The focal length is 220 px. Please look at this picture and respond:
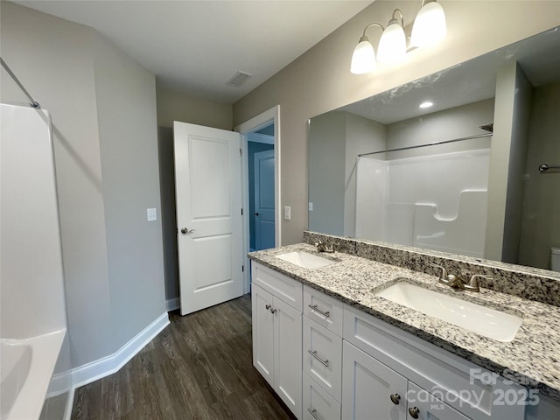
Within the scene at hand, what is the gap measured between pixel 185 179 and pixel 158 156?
0.37m

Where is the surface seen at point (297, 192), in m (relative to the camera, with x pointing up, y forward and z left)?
(0.16, 1.98, -0.16)

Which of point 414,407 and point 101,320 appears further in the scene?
point 101,320

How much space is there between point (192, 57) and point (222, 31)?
17.0 inches

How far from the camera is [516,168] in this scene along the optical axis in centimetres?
93

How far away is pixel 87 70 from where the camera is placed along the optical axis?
149 cm

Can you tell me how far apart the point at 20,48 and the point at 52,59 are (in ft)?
0.45

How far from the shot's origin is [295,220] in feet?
6.63

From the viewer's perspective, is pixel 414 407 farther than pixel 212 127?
No

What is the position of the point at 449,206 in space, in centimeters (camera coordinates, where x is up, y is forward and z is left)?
(2, 113, -86)

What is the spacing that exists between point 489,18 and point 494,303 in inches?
46.5

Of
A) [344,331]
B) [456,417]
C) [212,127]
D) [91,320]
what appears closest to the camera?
[456,417]

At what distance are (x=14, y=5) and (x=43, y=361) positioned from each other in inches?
79.7

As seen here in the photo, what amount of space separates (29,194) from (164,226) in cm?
115

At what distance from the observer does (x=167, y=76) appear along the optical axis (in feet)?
7.05

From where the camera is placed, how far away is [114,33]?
5.14ft

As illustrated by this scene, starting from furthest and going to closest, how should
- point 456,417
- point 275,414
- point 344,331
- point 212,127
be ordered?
point 212,127 > point 275,414 > point 344,331 > point 456,417

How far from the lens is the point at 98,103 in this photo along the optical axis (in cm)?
154

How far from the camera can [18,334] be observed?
1.36 metres

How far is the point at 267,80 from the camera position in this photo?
224 cm

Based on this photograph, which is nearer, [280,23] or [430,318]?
[430,318]

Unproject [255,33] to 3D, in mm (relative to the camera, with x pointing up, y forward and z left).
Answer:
(1249, 1591, 170)

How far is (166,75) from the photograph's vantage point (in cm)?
213
